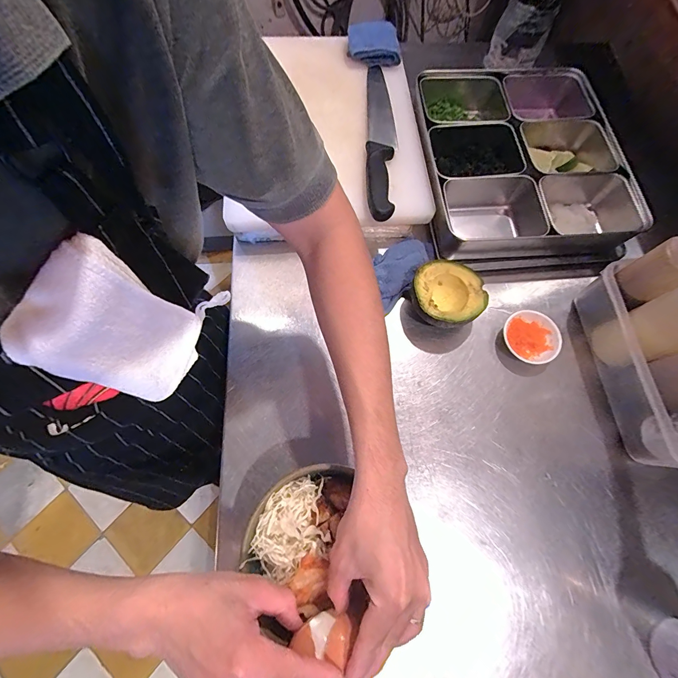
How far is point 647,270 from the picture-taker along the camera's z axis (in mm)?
377

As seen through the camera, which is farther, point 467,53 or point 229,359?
point 467,53

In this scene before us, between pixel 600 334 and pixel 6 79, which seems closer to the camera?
pixel 6 79

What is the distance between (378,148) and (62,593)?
58.5 cm

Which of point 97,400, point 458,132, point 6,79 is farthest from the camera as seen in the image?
point 458,132

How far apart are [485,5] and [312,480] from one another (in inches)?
49.85

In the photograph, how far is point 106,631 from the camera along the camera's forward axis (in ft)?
0.76

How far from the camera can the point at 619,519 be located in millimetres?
394

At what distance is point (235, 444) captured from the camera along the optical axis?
1.339ft

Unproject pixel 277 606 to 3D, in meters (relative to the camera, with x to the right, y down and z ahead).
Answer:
(-0.049, 0.213, 0.266)

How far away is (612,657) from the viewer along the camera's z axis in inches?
13.65

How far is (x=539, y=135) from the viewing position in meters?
0.59

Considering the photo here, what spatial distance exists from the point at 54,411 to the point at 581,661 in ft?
1.83

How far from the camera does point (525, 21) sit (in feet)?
1.76

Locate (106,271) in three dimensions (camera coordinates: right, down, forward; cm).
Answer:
(-13.2, -3.8, 19.0)

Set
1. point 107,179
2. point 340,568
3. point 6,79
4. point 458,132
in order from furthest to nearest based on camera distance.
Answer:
point 458,132 > point 340,568 > point 107,179 > point 6,79

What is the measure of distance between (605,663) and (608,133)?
26.25 inches

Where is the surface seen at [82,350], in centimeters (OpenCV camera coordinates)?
(-15.0, 0.7, 19.5)

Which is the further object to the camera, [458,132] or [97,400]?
[458,132]

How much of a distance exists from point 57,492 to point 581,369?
1545 millimetres

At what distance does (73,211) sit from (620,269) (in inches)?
20.86

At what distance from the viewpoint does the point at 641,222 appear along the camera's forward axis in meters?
0.47

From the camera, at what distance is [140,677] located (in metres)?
0.99
